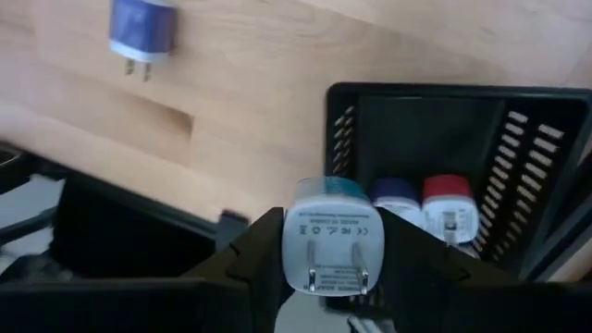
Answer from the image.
Q1. From the camera, how far is point column 203, row 120? A rough figure will do.
A1. 226 millimetres, roughly.

Q2. How far does the camera sit from point column 507, row 277? A rough figure will do.
A2. Somewhere near 61 millimetres.

Q3. Does the camera see point column 367, row 107 from a shorter distance than point column 371, row 209? Yes or no?
A3. no

Q4. quick q: point column 336, row 201 under 40 millimetres from the cam? Yes or no?
A4. no

